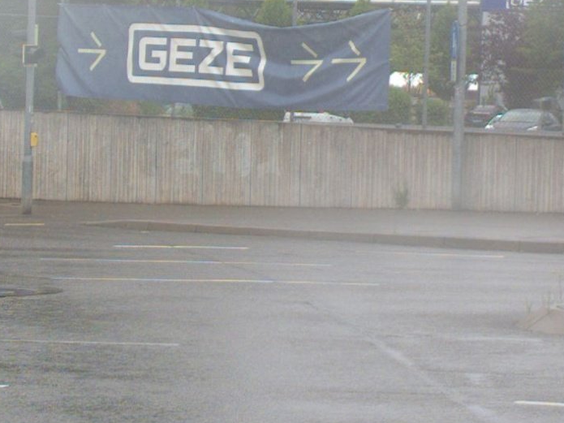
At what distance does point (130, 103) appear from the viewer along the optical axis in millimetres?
49309

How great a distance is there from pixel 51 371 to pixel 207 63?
2716cm

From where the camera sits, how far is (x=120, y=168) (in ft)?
146

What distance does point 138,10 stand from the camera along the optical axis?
145ft

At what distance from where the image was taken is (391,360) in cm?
1701

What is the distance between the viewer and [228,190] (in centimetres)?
4302

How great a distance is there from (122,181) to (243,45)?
3297mm

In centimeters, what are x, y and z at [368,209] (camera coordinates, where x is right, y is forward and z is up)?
(124, 4034, 3)

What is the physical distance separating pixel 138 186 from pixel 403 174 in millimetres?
5498

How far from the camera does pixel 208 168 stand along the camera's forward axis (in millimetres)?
43393

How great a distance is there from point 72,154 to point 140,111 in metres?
1.65

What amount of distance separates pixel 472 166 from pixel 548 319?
1955 centimetres

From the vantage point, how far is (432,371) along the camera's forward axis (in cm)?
1657

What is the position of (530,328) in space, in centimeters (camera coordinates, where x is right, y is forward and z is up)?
(179, 2012, -84)

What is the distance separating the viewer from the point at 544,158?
3893 cm

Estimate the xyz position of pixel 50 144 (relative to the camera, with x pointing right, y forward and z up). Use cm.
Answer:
(-344, 4130, 98)

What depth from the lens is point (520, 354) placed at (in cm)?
1794
